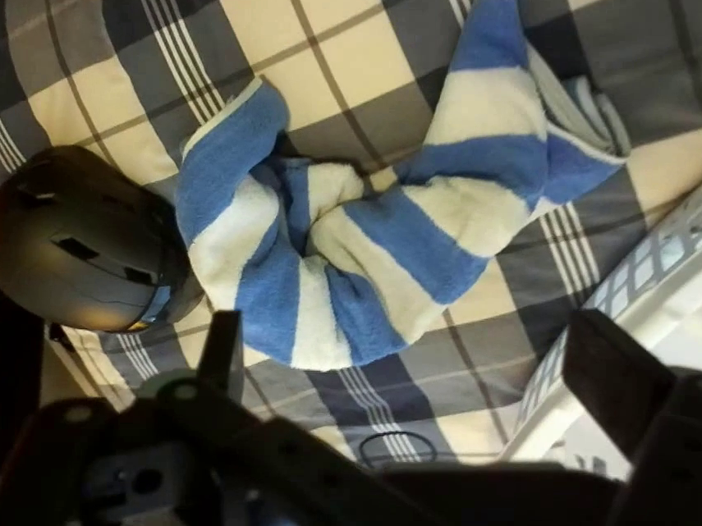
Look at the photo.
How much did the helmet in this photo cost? The photo doesn't show what the helmet cost, so I can't tell.
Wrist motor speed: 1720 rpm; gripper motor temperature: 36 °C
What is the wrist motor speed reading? 1720 rpm
From this vantage point, how far off is the spot at (79,418)? The z-distance from the camera to the spot at (79,418) is 4.0 in.
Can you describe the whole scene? A twisted towel with blue and white stripes lies on plaid fabric in navy, grey and cream. A dark helmet is on the left, and part of a white basket with a lattice side is on the right. Black gripper parts fill the bottom edge, near a thin dark loop on the fabric.
Which object lies further away from the lens, the spot at (651,433) or the spot at (276,98)? In this photo, of the spot at (651,433) and the spot at (276,98), the more distant one is the spot at (276,98).
How far does the camera sit from the dark helmet seen at (81,239)? Relative to the camera, the dark helmet seen at (81,239) sits at a depth of 27.8 in.
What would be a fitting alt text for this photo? A crumpled blue-and-white striped towel lies on plaid fabric between a dark helmet and a white plastic basket, with a black gripper in the foreground.
Give me the range from the camera to the blue-and-white striped towel seen at (265,302). From the lens, the blue-and-white striped towel seen at (265,302) is about 24.3 in away.
